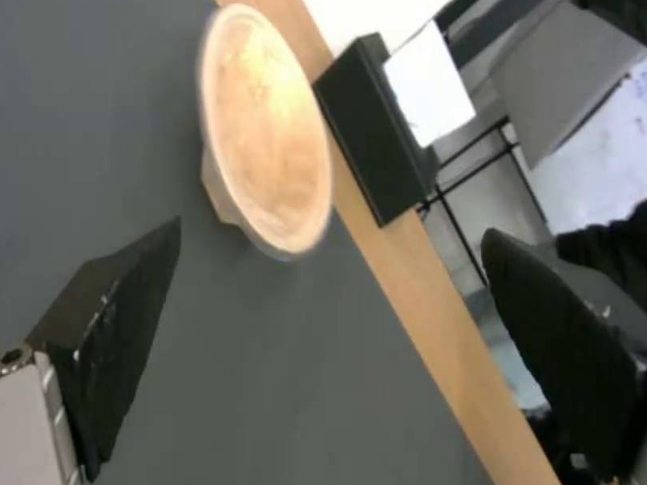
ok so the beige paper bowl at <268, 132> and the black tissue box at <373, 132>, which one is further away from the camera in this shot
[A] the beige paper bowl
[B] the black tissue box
B

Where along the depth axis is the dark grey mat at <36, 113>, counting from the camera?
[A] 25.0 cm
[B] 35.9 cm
A

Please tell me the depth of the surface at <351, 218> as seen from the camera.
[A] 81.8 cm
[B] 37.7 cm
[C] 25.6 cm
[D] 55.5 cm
D

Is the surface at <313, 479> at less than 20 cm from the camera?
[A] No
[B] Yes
A

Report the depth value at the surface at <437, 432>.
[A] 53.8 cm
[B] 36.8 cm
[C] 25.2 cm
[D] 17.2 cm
A

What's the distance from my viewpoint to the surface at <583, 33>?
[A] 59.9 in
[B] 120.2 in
A

